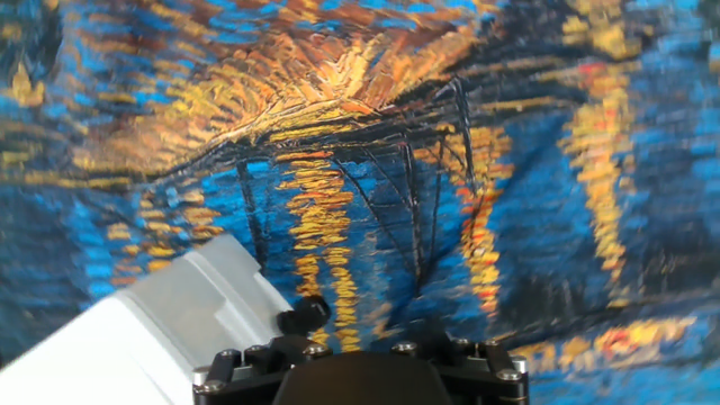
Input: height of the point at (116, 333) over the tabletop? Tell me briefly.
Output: It's 19.7 cm up.
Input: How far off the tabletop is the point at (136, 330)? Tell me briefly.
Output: Its height is 19.7 cm.
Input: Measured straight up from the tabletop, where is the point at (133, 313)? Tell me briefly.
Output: Its height is 19.4 cm.
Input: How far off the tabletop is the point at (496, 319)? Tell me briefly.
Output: It's 0.0 cm up.
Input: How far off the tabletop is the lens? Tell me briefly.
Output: It's 40.9 cm up.
